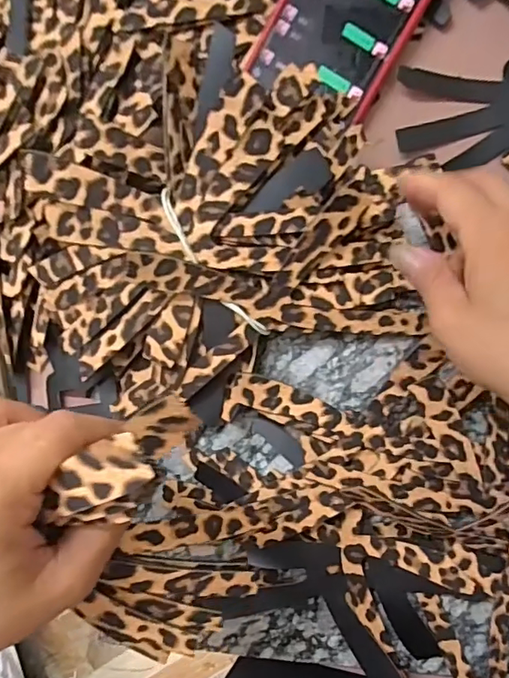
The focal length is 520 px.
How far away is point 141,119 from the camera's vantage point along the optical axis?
367 millimetres

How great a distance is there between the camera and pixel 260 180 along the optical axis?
0.324 meters

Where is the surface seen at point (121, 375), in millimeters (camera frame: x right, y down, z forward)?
(-83, 28, 347)

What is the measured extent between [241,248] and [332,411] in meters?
0.106

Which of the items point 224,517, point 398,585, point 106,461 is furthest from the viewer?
point 398,585

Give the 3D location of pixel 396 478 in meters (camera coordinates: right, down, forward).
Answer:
(0.085, 0.085, 0.293)

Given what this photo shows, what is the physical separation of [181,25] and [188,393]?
228mm

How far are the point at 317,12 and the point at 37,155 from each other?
0.186m

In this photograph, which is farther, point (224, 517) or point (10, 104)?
point (10, 104)

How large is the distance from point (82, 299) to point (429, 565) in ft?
0.864

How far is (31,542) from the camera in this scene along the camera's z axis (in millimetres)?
186

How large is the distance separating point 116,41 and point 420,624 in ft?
1.331

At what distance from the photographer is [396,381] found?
304 mm

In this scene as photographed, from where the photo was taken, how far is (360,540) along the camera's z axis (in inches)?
11.54

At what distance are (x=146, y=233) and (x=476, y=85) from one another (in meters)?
0.221

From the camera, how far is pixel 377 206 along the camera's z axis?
326 millimetres

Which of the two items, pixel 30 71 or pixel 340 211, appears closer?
pixel 340 211

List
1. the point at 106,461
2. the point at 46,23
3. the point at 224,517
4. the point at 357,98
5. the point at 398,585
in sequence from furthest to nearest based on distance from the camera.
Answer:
the point at 46,23 → the point at 357,98 → the point at 398,585 → the point at 224,517 → the point at 106,461

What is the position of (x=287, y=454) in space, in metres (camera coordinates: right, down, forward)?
(0.022, 0.076, 0.320)

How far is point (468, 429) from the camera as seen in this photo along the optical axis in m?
0.306

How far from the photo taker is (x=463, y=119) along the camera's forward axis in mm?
350

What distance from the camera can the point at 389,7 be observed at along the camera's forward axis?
1.160 feet

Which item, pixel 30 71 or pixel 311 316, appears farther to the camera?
pixel 30 71
